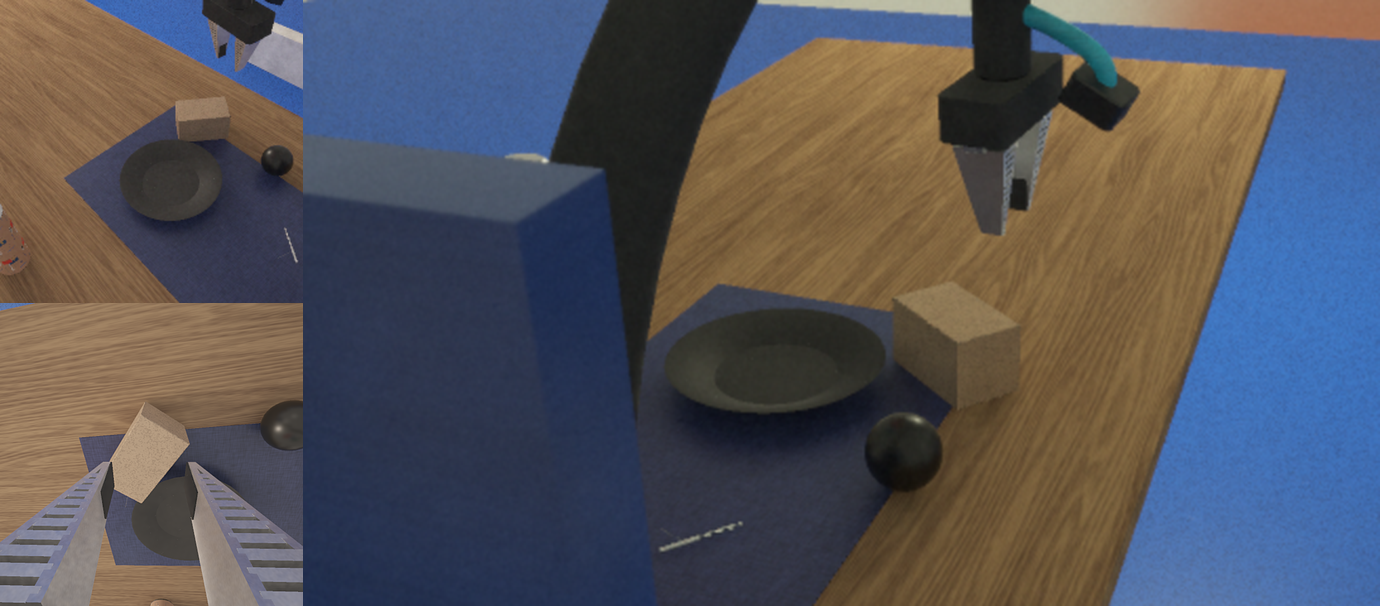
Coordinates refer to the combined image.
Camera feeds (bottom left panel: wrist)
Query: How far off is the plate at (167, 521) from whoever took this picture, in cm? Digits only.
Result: 32.1
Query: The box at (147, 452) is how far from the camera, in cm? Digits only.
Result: 20.2
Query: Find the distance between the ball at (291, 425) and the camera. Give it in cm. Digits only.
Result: 19.1
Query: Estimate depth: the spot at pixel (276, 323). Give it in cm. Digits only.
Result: 19.6
